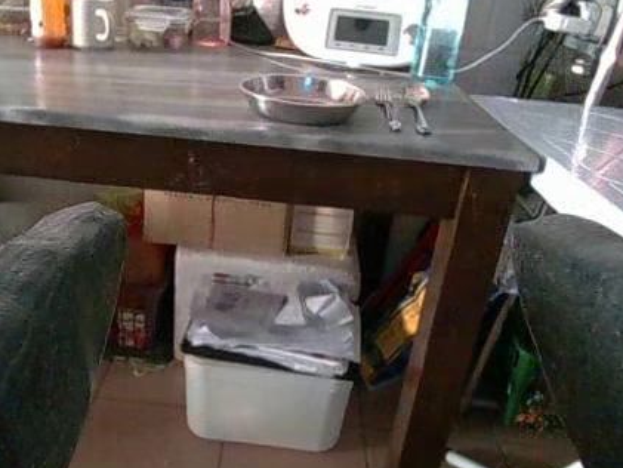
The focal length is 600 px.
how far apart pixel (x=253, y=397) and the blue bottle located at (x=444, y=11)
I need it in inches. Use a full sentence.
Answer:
The estimated distance from the blue bottle located at (x=444, y=11) to pixel (x=253, y=397) is 29.4 inches.
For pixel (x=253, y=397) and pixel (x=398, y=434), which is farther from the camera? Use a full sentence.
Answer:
For pixel (x=253, y=397) versus pixel (x=398, y=434), the deeper object is pixel (x=253, y=397).
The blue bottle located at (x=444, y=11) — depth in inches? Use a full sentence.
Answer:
From the lens, the blue bottle located at (x=444, y=11) is about 36.3 inches away.
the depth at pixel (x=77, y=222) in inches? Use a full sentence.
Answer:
Pixel (x=77, y=222) appears at a camera distance of 3.3 inches.
